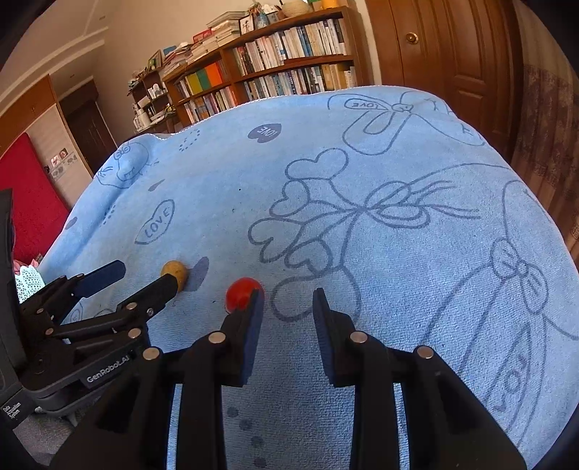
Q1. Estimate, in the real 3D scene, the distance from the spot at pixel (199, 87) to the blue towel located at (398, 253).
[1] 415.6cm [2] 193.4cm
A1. [2] 193.4cm

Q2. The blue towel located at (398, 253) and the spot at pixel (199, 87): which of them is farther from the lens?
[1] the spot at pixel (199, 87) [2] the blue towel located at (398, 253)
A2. [1] the spot at pixel (199, 87)

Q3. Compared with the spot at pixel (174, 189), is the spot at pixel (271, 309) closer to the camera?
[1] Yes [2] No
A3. [1] Yes

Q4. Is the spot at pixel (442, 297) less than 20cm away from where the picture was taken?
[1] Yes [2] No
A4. [1] Yes

